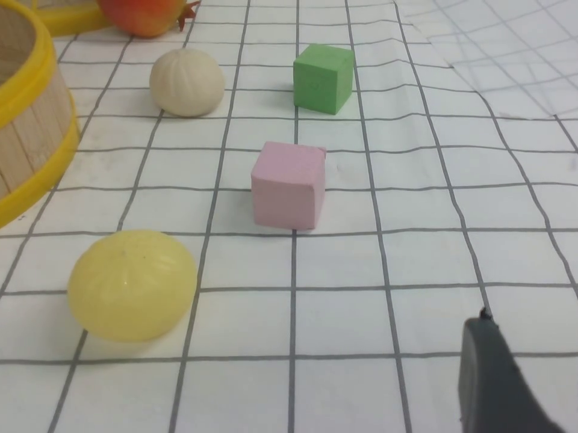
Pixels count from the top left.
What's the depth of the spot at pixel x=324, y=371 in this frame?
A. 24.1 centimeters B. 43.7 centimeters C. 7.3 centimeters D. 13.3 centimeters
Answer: A
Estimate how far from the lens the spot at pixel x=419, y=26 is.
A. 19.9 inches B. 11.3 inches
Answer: A
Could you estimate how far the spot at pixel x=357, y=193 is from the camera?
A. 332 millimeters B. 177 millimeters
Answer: A
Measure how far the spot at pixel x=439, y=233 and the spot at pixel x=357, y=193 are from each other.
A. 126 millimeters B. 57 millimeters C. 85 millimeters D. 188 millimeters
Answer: B
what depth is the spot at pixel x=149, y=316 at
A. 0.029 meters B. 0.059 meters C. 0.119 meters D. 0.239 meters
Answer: D
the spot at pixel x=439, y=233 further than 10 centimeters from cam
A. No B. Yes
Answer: B
